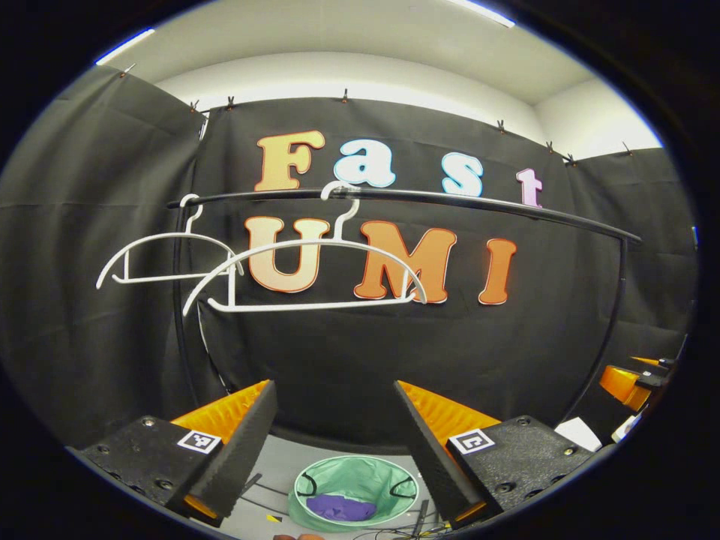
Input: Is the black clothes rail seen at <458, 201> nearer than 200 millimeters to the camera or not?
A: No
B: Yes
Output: A
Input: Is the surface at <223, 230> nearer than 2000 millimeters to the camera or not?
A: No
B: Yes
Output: B
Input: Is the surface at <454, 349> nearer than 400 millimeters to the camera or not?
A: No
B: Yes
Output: A
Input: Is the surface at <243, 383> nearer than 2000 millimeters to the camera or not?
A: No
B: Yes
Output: B
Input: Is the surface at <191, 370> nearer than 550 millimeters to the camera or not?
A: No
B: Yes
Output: A
